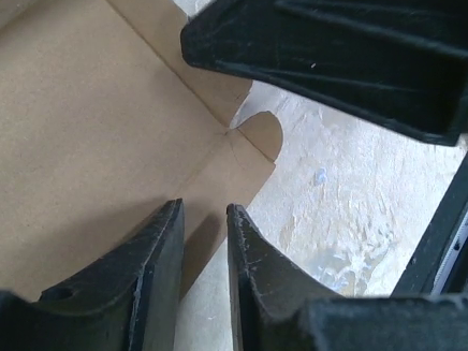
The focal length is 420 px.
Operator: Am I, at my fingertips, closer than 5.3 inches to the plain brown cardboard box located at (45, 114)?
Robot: yes
